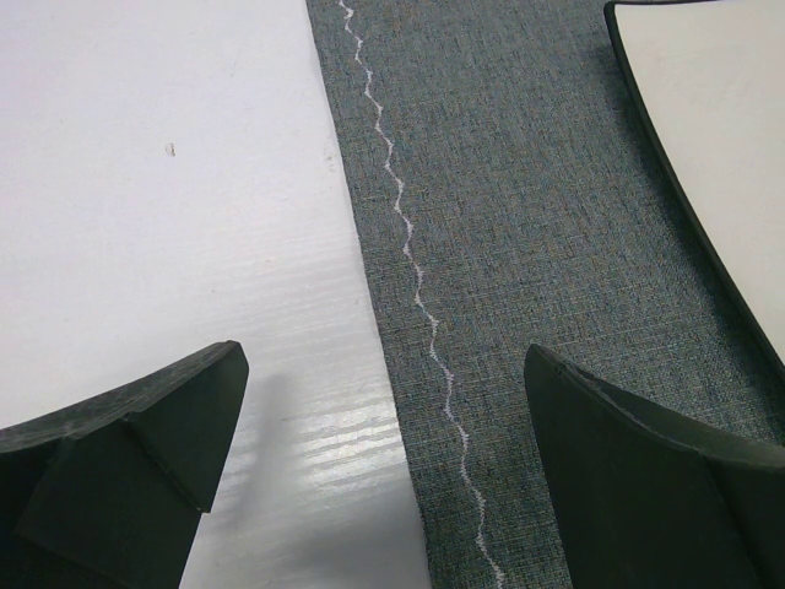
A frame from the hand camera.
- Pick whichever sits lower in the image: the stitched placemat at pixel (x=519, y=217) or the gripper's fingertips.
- The gripper's fingertips.
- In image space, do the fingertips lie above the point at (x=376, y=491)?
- Yes.
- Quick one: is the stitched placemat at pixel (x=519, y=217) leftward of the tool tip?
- No.
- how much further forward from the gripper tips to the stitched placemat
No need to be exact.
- 7cm.
